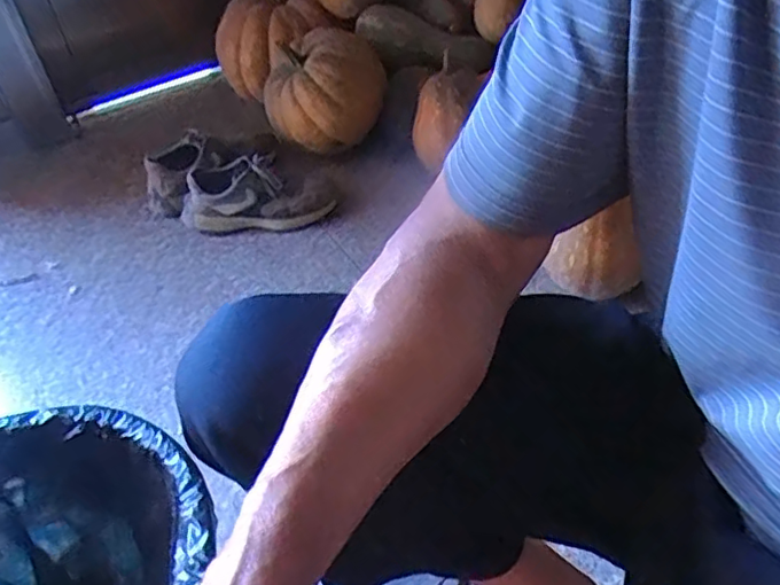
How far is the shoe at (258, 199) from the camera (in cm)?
113.0
